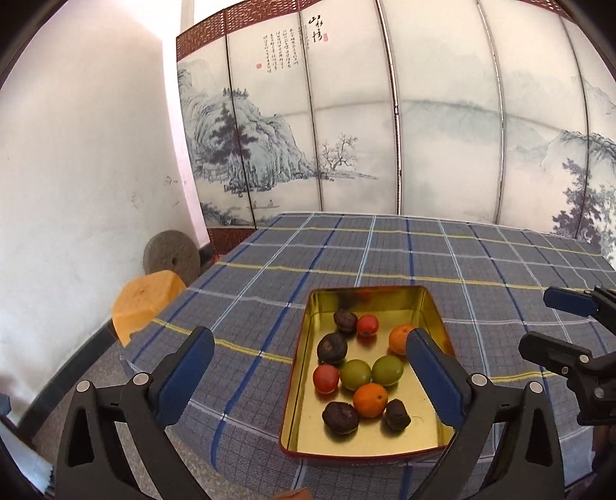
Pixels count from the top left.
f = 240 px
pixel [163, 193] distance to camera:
1.46 meters
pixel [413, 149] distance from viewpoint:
0.87 meters
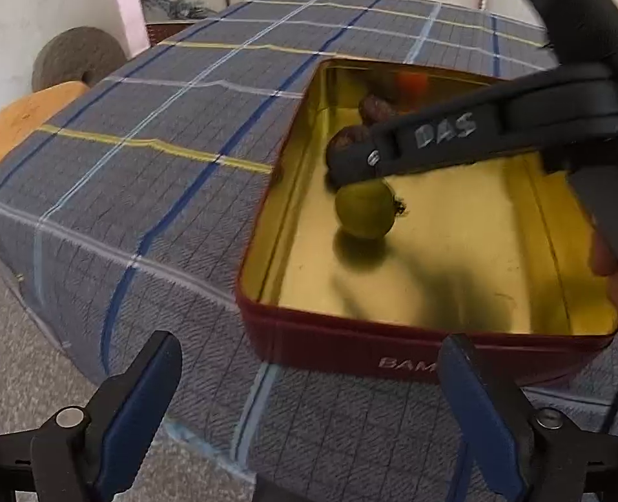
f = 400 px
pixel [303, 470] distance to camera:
0.16 meters
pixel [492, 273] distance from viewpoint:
0.22 meters
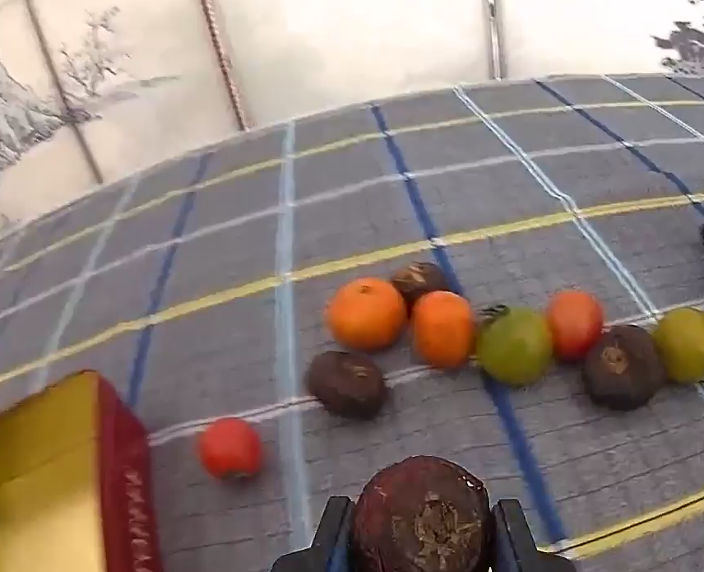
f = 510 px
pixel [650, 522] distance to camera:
0.16 meters
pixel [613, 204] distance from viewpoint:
0.34 meters
